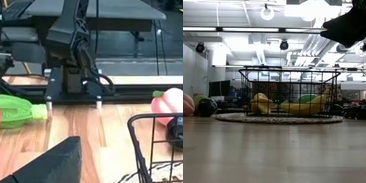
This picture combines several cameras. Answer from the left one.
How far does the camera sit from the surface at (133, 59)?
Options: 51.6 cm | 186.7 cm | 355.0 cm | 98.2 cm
355.0 cm
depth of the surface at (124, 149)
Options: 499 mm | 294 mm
499 mm
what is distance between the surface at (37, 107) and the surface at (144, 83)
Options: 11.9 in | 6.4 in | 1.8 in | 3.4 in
11.9 in
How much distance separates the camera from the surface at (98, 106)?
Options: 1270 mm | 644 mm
644 mm
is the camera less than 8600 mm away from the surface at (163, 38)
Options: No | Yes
Yes
